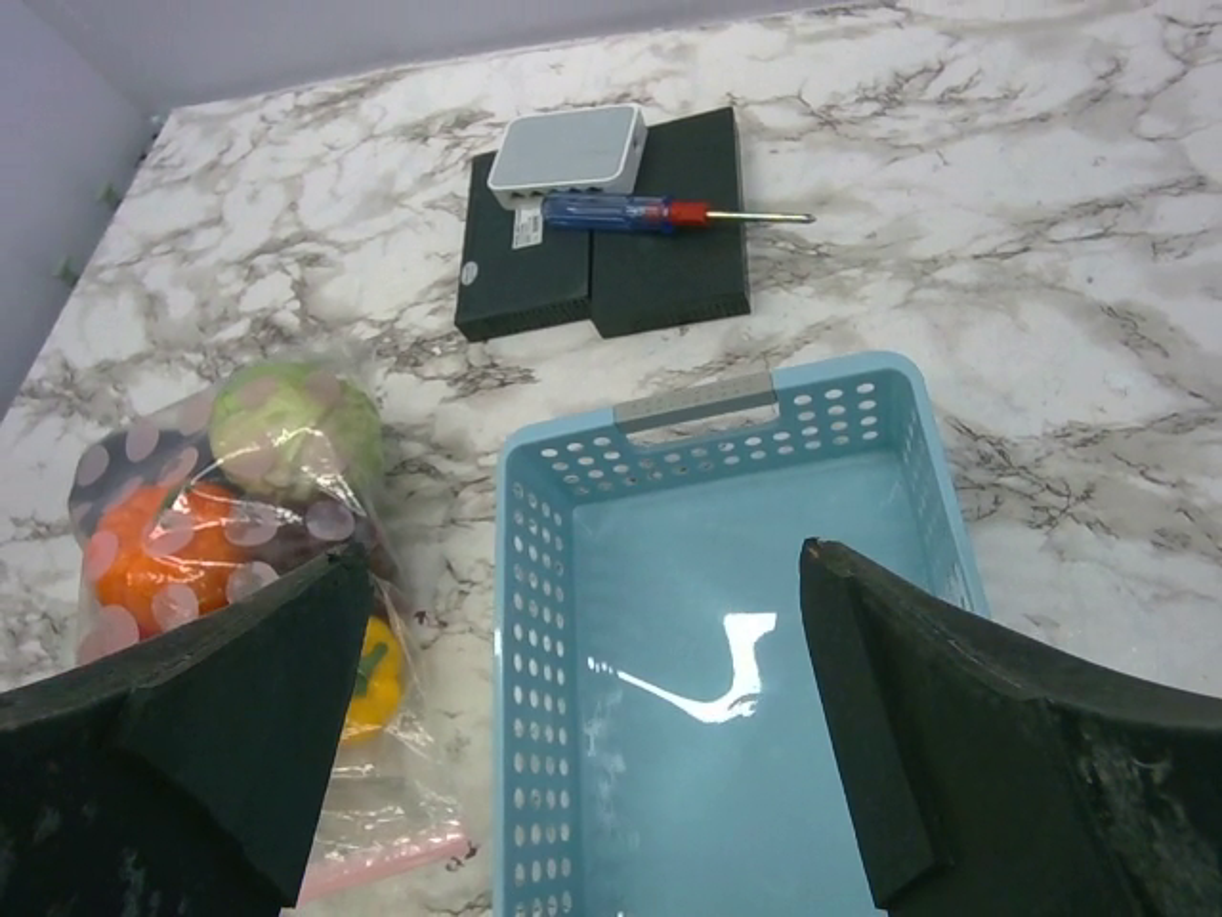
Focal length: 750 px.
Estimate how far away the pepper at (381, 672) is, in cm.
40.2
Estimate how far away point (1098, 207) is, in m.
0.428
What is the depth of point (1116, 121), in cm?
44.6
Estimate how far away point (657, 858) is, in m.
0.363
